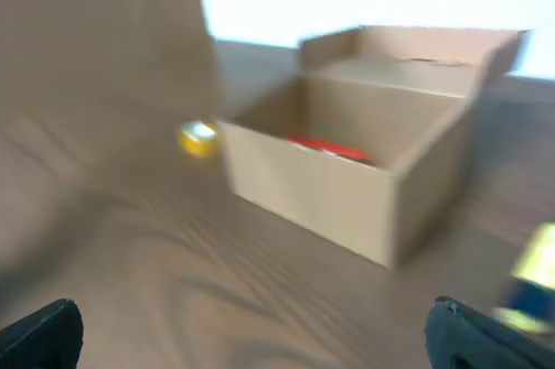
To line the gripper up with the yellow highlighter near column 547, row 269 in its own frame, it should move 0.217 m right and 0.085 m down.
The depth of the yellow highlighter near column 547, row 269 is 0.259 m.
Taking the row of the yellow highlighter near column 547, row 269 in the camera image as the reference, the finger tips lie below it.
